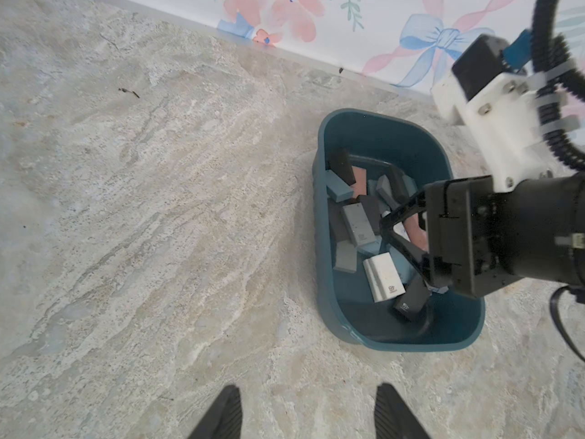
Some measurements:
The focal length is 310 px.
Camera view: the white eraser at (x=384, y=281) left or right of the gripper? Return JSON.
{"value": "right"}
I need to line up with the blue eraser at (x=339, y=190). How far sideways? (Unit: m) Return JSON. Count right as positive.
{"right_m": 0.032}
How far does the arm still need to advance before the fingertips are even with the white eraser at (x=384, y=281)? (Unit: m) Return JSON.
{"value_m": 0.198}
